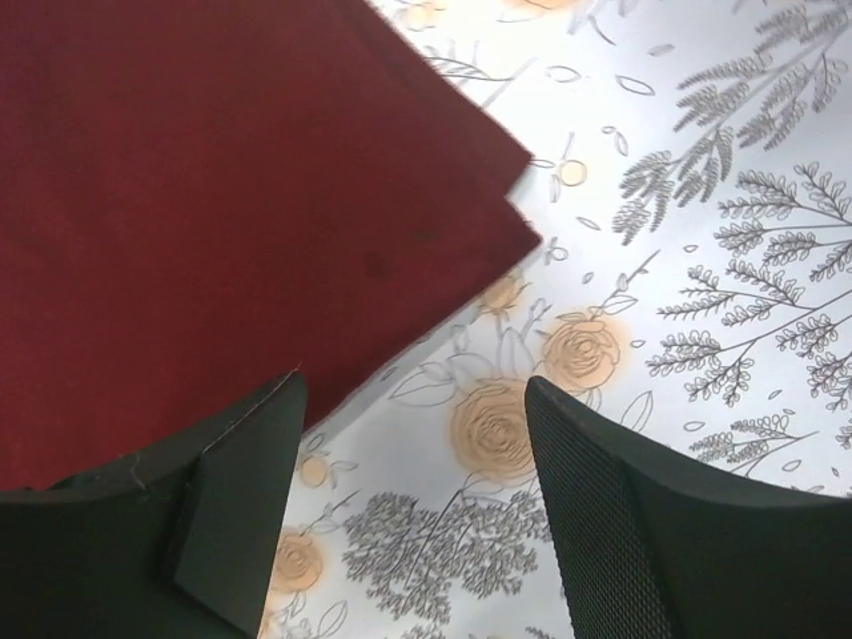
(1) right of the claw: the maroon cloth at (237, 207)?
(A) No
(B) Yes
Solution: (A)
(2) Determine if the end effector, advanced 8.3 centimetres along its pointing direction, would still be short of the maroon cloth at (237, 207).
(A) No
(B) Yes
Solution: (A)
